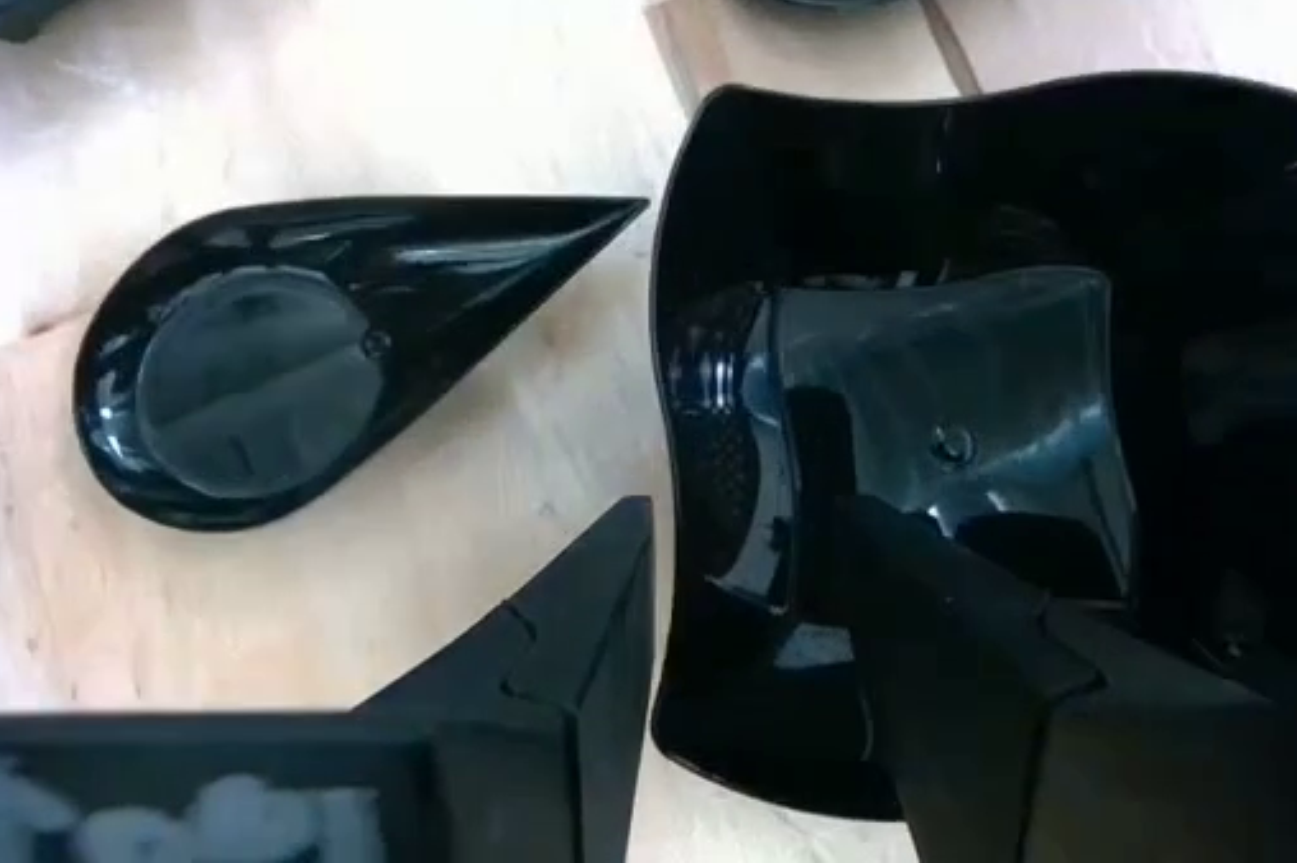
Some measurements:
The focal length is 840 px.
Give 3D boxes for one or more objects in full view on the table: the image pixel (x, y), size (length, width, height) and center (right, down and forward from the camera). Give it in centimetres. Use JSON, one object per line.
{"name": "black teardrop-shaped dish", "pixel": [248, 361], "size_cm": [9.2, 4.5, 1.9], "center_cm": [-5.0, -1.9, 13.2]}

